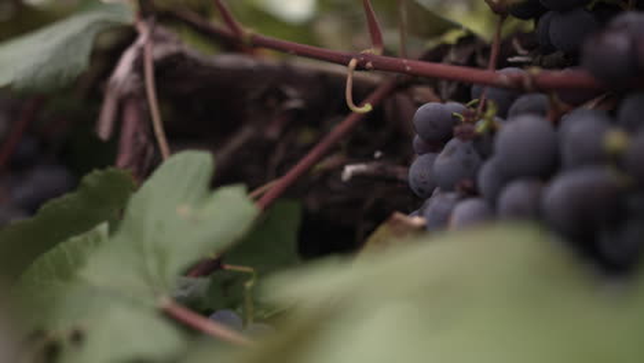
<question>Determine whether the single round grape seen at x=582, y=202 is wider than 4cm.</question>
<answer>No</answer>
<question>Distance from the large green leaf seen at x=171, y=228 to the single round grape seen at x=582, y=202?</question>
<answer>~8.5cm</answer>
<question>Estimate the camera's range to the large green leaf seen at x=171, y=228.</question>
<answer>Depth: 19.8cm.</answer>
